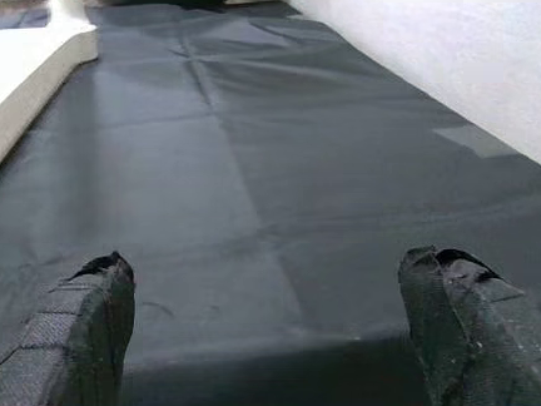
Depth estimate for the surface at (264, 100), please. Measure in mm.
~530 millimeters
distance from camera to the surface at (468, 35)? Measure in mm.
~524 millimeters
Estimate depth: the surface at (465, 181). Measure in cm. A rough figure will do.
~39 centimeters
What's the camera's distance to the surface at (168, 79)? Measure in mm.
~587 millimeters
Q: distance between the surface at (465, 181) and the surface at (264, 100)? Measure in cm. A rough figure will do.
~23 centimeters
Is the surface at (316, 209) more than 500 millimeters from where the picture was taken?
No
